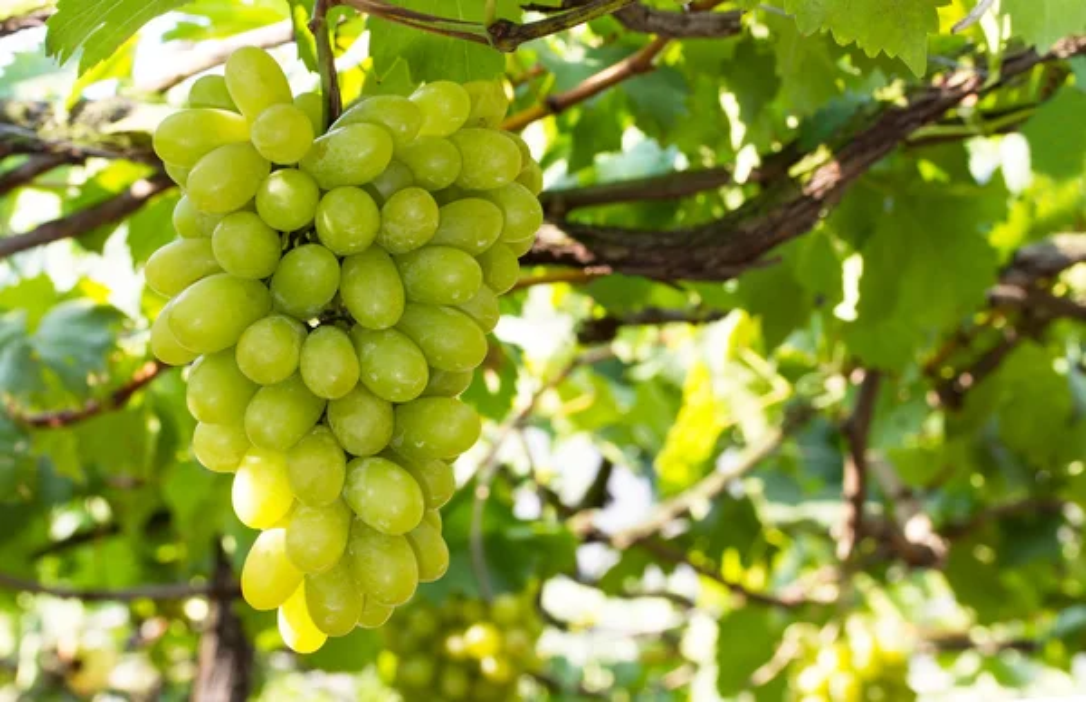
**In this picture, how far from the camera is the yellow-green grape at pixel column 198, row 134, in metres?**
approx. 0.463 m

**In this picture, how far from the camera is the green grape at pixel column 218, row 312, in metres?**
approx. 0.440 m

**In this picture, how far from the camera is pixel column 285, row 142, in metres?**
approx. 0.448 m

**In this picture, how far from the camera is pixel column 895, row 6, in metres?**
approx. 0.482 m

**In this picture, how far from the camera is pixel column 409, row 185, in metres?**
approx. 0.469 m

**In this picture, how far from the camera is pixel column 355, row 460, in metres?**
approx. 0.450 m

